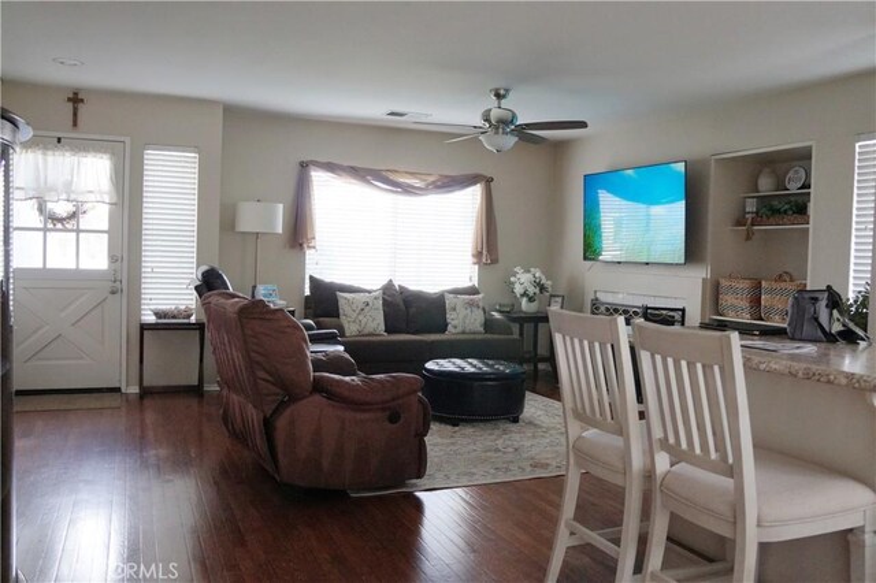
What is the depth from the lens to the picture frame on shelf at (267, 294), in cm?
671.5
